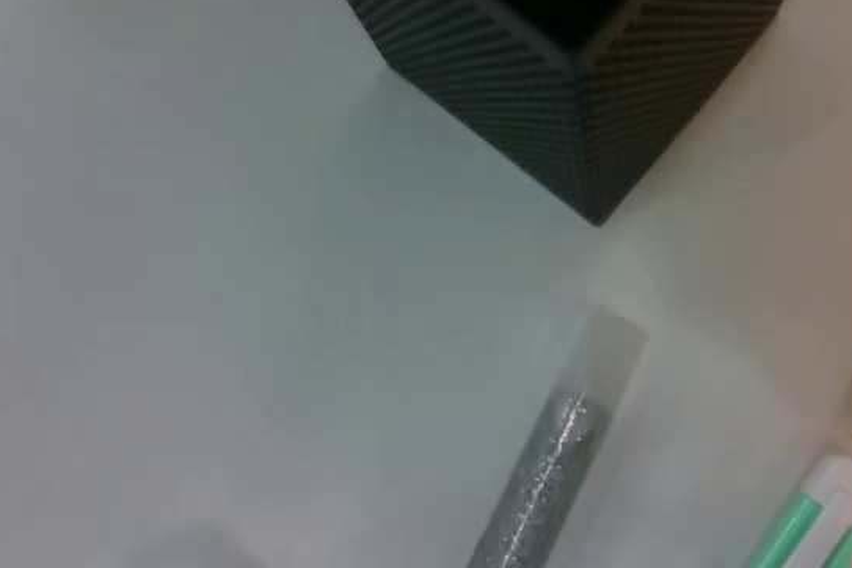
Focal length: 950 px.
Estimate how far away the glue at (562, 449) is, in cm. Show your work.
True size ≈ 1.5 cm
Endpoints: (531, 435), (592, 463)
Apparent size = √((592 − 531)² + (463 − 435)²) = 67 px
Distance from the camera = focal length × true size ÷ apparent size = 950 × 1.5 ÷ 67 = 21.3 cm
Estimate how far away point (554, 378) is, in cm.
22.1
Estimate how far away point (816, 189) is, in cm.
22.5
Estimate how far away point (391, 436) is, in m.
0.22
